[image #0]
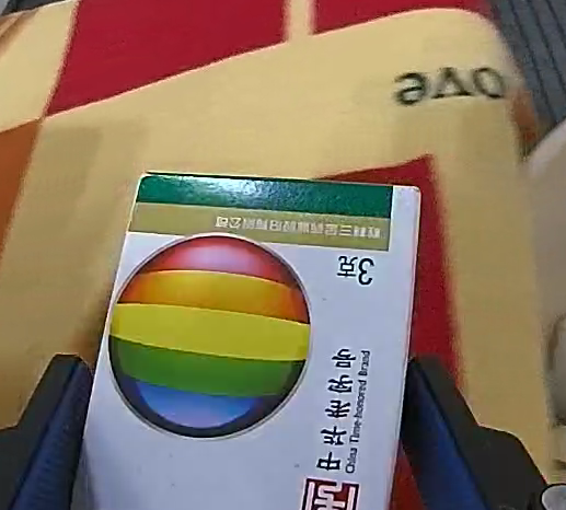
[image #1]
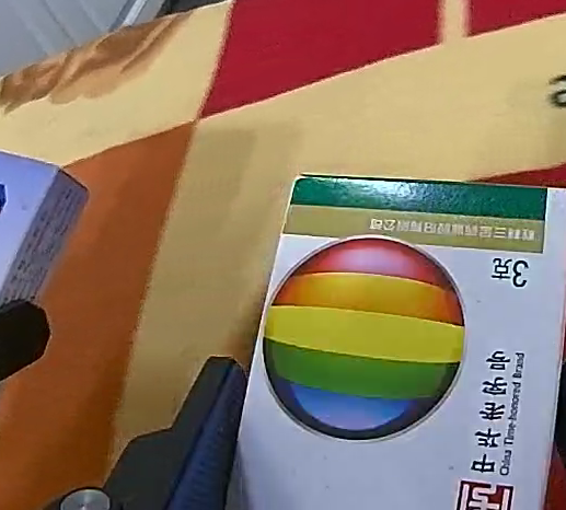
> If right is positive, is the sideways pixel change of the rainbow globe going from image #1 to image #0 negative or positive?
negative
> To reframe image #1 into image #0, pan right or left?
right
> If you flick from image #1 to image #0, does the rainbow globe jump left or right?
left
